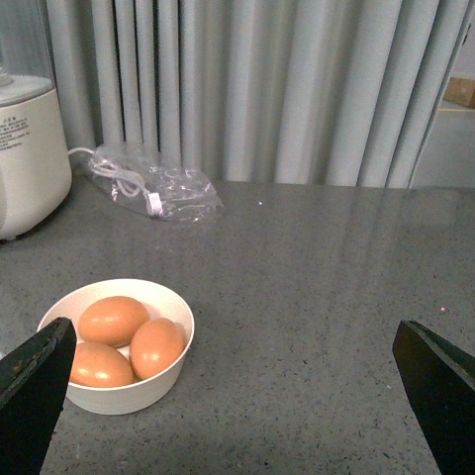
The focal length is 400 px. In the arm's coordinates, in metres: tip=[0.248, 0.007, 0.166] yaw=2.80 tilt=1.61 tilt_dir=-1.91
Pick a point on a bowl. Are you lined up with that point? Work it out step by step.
Bowl: pixel (126, 395)
Where the gripper would land if lowered straight down: below the picture
Offset right in the picture ≈ -0.057 m
Offset up in the picture ≈ 0.105 m
Picture right, in the arm's axes = (cos(yaw), sin(yaw)) = (cos(2.80), sin(2.80)) = (-0.942, 0.335)
Picture up, in the arm's axes = (-sin(yaw), cos(yaw)) = (-0.335, -0.942)
Move = offset right * picture right + offset up * picture up = -0.057 * (-0.942, 0.335) + 0.105 * (-0.335, -0.942) = (0.019, -0.118) m
Target = tip + move = (0.248, 0.007) + (0.019, -0.118) = (0.267, -0.111) m
Length of the move = sqrt(0.019^2 + (-0.118)^2) = 0.120 m
Lined up (within 0.02 m)? 0.120 >= 0.02, so no
